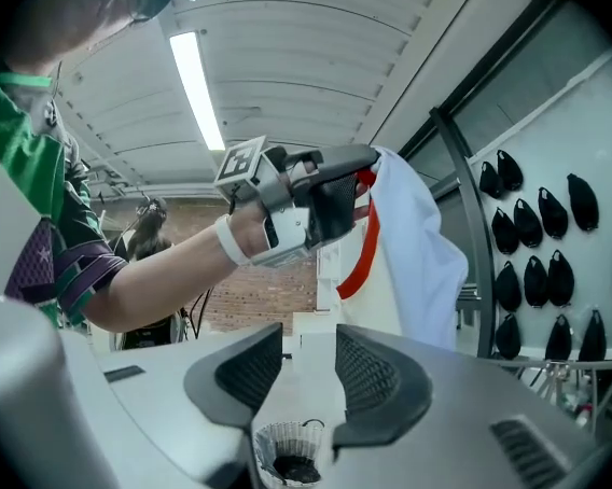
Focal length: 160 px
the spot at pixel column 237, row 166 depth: 16.8 cm
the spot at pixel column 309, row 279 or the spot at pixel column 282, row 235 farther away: The spot at pixel column 309, row 279
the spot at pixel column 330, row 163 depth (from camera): 16.1 cm
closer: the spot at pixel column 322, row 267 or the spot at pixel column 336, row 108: The spot at pixel column 336, row 108
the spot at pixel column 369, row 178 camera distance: 17.8 cm
